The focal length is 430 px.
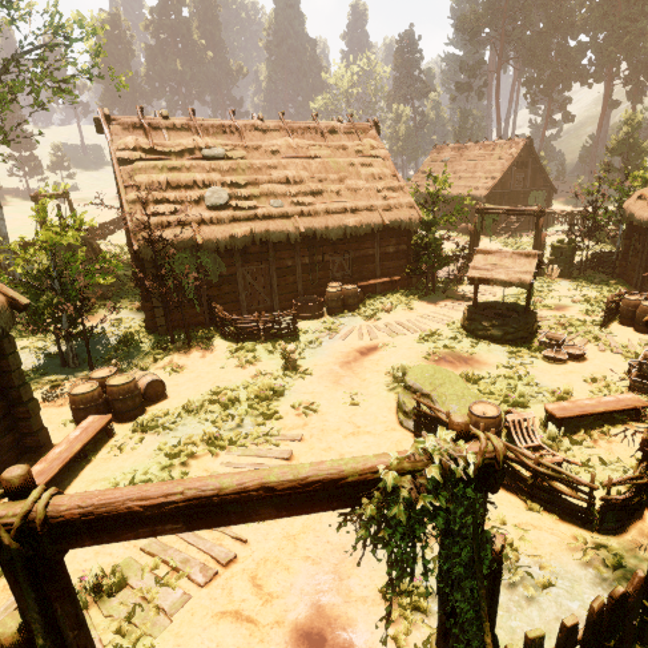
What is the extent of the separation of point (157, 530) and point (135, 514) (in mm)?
207

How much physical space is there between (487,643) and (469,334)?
11732mm

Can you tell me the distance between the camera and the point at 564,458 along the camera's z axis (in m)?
7.60

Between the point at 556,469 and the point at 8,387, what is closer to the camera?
the point at 556,469

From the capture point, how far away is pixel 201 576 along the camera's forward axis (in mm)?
6648

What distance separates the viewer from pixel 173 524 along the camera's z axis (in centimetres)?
321

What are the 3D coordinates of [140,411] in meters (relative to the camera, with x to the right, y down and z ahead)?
(-4.58, 2.23, 11.24)

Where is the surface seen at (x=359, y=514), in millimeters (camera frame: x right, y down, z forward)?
(292, 1476, 3271)

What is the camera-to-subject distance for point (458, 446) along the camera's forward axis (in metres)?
3.33

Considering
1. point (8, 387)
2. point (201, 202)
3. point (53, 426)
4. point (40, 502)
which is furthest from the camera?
point (201, 202)

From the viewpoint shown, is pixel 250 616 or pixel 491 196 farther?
pixel 491 196

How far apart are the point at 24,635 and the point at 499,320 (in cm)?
1338

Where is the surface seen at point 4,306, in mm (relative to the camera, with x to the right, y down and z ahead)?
(-6271, -336, 9104)

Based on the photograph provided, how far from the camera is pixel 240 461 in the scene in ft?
30.5

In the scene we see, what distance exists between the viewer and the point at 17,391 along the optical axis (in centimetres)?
950

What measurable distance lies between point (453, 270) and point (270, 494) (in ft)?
62.7

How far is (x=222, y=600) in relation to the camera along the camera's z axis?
6318mm

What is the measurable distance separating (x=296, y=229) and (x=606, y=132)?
70.8 metres

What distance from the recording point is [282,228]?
688 inches

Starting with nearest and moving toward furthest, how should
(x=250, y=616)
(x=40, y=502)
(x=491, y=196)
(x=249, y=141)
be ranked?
(x=40, y=502)
(x=250, y=616)
(x=249, y=141)
(x=491, y=196)

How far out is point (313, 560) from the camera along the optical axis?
6.92 m

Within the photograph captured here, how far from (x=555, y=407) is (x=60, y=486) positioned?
10438 millimetres

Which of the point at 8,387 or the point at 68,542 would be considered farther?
the point at 8,387
